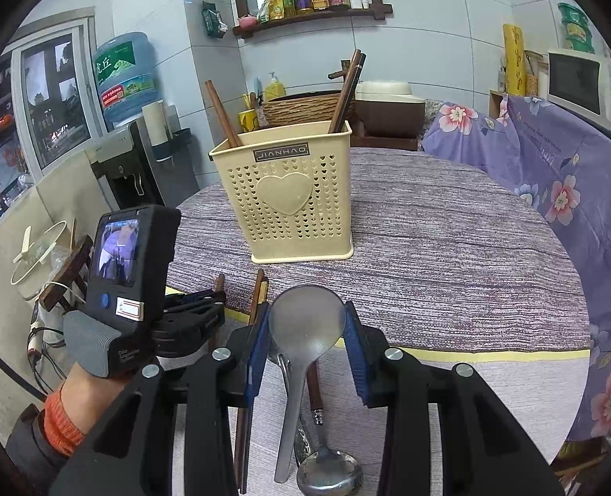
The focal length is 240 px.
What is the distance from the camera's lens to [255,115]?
1.036 m

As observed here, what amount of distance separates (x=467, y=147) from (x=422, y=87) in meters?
0.549

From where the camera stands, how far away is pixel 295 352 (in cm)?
10.2

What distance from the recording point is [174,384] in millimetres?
63

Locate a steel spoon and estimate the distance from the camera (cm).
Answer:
[302,331], 10.5 cm

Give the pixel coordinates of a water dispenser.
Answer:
(125, 166)

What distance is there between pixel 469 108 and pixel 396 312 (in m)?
0.767

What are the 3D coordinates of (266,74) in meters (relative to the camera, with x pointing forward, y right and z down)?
(1.009, -0.201, -0.897)

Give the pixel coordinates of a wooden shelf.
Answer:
[306,19]

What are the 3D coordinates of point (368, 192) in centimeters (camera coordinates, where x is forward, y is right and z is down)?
(41.3, 11.1, -9.8)

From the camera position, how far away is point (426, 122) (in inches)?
26.27

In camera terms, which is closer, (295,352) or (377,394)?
(377,394)

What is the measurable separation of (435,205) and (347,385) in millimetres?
315

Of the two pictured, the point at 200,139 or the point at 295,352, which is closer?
the point at 295,352

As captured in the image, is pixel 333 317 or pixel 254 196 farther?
pixel 254 196

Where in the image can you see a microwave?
(578, 85)

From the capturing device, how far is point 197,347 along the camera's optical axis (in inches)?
5.80

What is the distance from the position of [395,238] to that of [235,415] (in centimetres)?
28.1

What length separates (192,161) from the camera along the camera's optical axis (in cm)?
99.6

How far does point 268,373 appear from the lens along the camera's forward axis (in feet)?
0.649

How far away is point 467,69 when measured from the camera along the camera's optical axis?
2.373ft
